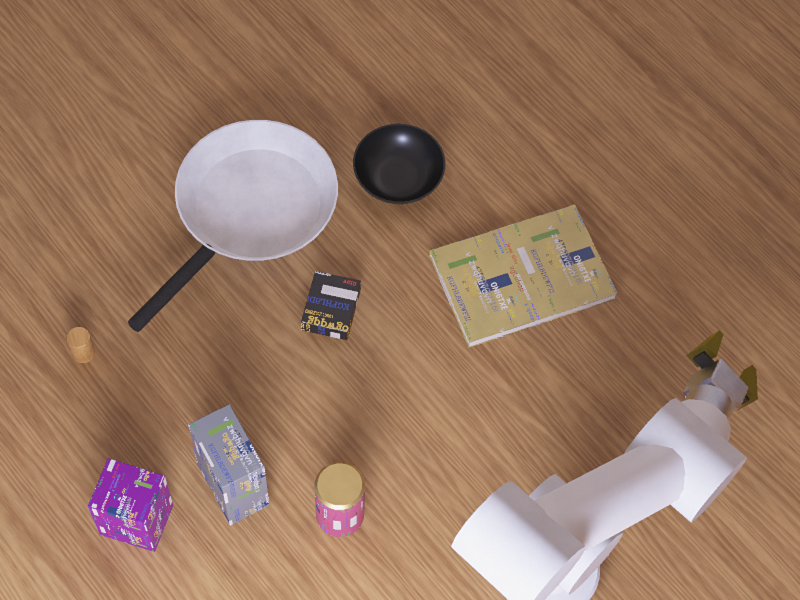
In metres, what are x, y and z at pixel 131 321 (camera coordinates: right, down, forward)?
(-0.374, 0.030, 2.251)

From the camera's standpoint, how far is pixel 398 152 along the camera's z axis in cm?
246.3

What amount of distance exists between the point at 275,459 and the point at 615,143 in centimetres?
72.6

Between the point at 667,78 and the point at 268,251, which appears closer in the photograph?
the point at 268,251

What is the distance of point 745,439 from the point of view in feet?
7.472

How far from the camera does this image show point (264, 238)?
2392 millimetres

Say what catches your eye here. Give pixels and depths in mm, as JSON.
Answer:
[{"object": "pan", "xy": [248, 198], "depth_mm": 2421}, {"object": "cylinder", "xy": [80, 344], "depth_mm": 2252}]

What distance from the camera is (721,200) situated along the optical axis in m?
2.449

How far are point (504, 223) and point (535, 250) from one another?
7.2cm

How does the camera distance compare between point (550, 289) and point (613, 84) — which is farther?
point (613, 84)

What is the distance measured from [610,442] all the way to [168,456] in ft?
2.024

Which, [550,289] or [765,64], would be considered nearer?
[550,289]

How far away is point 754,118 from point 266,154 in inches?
29.89

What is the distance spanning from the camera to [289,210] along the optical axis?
2.414 metres

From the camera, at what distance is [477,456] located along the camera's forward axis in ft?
7.396

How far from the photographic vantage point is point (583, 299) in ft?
7.702

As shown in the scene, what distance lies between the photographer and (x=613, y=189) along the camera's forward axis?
8.044ft

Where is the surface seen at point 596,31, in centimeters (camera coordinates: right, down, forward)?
(31.3, -42.8, 258.0)
